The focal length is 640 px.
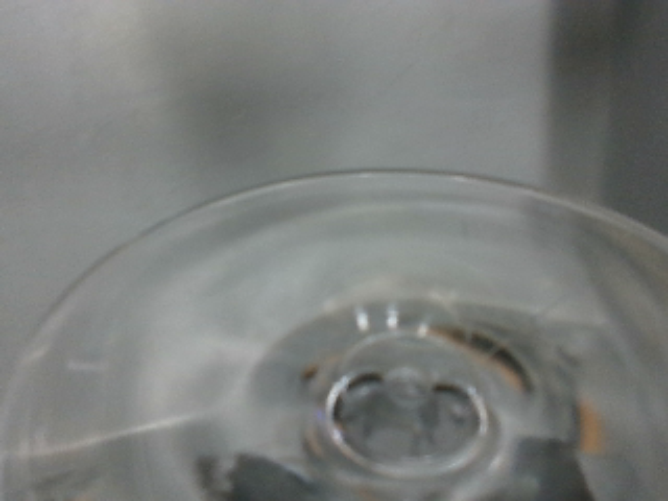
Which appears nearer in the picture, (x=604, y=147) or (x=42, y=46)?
(x=42, y=46)

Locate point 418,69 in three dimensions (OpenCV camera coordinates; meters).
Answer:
(0.028, -0.069, 0.244)

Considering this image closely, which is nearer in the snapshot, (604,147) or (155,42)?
(155,42)

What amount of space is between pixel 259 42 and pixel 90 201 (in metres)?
0.091

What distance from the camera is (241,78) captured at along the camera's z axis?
0.238 m

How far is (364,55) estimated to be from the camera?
239 millimetres

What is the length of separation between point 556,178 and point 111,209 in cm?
18.5

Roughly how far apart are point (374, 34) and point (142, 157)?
0.100 meters

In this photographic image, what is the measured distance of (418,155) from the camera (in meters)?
0.260

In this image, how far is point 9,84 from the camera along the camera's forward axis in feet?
0.753

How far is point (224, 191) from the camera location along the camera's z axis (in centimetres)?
25.8

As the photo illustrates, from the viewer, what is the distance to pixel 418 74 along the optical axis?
0.804 feet

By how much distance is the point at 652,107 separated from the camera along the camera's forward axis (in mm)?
231

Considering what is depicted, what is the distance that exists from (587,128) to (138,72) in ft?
0.584

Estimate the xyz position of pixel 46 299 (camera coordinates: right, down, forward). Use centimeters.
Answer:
(-12.5, 2.1, 27.0)

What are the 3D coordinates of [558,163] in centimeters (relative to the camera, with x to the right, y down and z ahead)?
(9.0, -3.6, 27.0)

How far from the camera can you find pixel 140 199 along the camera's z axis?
0.837ft

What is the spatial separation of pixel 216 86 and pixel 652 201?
0.169 meters

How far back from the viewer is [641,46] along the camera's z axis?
230mm

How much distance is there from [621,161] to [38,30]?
0.732ft
